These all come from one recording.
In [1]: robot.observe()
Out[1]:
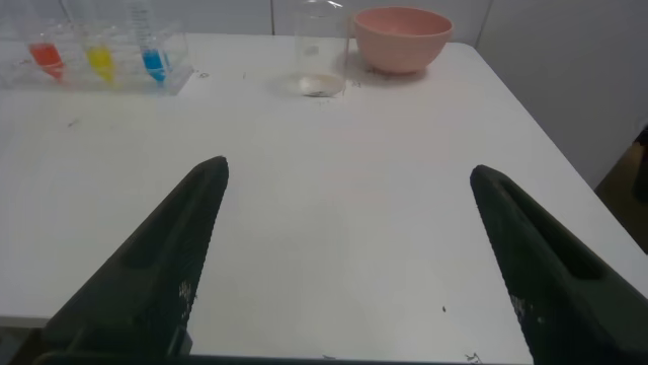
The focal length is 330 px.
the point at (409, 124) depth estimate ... 41 cm
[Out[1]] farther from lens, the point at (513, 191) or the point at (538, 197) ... the point at (538, 197)
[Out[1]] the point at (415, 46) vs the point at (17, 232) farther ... the point at (415, 46)
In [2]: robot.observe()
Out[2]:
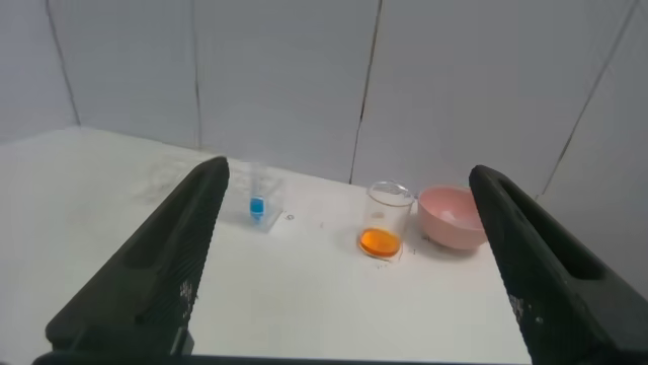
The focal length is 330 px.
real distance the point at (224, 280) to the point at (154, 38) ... 61 cm
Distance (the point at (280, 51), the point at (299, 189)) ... 30 cm
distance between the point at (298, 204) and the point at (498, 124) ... 43 cm
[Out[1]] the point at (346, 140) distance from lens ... 38 cm
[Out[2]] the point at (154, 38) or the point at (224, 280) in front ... the point at (224, 280)
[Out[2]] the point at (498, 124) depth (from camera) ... 64 cm
